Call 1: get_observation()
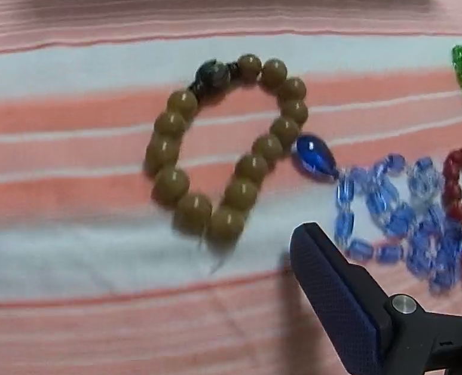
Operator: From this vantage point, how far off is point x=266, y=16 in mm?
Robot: 173
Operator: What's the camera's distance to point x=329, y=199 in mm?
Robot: 139
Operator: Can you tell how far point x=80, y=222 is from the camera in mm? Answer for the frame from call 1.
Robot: 113
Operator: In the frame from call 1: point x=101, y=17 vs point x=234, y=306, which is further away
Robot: point x=101, y=17
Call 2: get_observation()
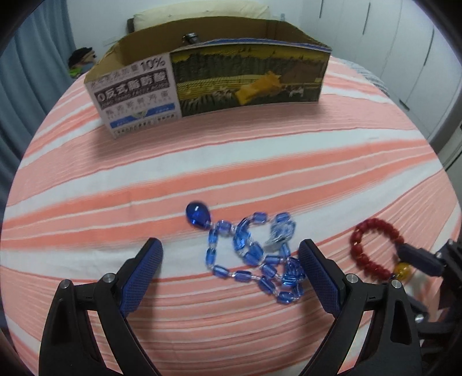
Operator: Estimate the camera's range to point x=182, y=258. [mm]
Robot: 109
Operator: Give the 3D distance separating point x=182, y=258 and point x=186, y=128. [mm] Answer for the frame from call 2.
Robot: 126
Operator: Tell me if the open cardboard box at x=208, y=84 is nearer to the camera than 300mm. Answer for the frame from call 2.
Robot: Yes.
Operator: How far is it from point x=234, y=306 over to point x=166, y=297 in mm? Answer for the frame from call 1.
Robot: 22
